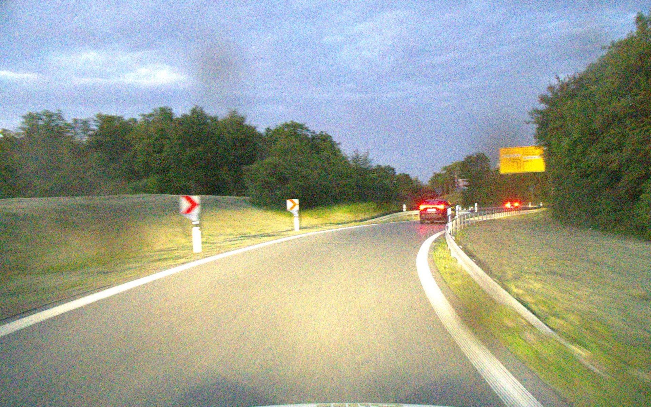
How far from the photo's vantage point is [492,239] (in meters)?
22.1

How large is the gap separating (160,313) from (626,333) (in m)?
5.95

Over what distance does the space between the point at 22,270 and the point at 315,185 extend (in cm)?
3013

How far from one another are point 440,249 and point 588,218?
70.7 feet

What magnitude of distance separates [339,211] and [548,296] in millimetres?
37391

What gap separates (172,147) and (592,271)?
32.7 metres

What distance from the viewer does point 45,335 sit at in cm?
628

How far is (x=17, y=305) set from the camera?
7.98m

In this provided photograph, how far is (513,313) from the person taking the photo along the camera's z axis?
7.57 metres

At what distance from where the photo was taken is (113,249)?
15.2 m

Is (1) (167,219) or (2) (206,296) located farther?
(1) (167,219)

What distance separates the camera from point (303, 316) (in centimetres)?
752

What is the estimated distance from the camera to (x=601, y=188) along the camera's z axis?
3553 cm

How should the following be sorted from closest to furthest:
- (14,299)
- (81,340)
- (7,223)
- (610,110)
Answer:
(81,340) < (14,299) < (7,223) < (610,110)

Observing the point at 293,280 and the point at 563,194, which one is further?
the point at 563,194

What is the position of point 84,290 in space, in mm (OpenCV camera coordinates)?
(-4196, 1470, 9335)

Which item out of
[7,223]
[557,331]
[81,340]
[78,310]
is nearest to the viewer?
[81,340]

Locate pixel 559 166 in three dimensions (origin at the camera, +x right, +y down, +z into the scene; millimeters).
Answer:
(18730, -2679, 44804)

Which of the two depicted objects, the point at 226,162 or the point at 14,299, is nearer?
the point at 14,299

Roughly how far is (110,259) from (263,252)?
455 centimetres

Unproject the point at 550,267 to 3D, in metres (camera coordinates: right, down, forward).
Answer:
(5.55, 1.61, 13.86)

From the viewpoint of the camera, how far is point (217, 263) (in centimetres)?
1389

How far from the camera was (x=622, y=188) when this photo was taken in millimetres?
30048
